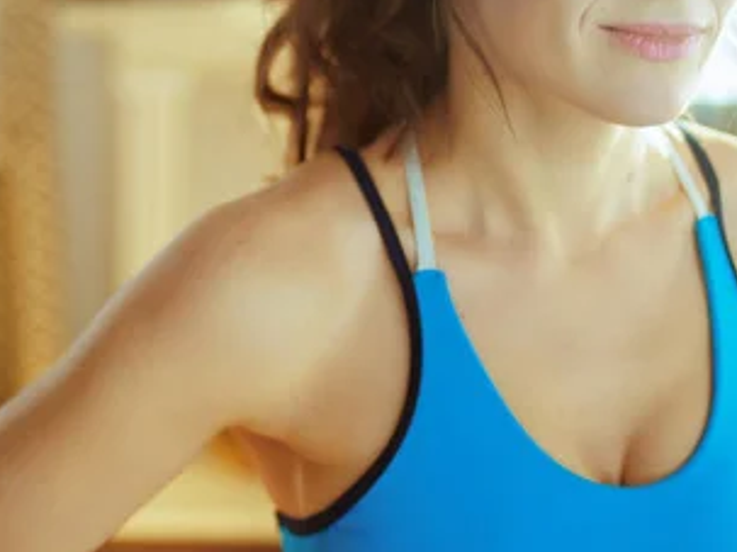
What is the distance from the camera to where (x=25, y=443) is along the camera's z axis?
599 mm

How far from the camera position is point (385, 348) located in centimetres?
65

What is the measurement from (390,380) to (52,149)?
233cm

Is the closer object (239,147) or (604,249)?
(604,249)

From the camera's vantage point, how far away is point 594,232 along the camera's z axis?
2.32 feet

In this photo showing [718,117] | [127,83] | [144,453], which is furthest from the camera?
[127,83]

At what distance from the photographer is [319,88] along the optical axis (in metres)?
0.76

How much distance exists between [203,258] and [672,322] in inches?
8.2

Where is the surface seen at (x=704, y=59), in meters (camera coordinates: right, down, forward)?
(0.12, -0.08, 0.58)

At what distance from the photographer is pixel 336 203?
0.66 metres

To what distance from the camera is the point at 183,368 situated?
1.98 ft

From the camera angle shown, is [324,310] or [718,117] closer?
[324,310]

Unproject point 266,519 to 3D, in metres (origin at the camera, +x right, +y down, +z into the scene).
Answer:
(-0.17, 0.41, 2.72)

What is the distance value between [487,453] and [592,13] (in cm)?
18

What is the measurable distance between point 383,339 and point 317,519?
0.08 metres

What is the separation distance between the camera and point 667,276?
699 millimetres

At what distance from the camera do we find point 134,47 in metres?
2.85

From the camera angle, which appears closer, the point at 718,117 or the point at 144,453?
the point at 144,453

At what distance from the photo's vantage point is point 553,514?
2.12 ft

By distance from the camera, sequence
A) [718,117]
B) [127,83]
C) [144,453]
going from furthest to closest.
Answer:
[127,83] > [718,117] > [144,453]

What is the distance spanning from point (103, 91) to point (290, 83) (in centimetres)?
242

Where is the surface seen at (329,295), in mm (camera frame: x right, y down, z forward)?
(-15, 8, 643)

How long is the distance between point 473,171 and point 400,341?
0.09m
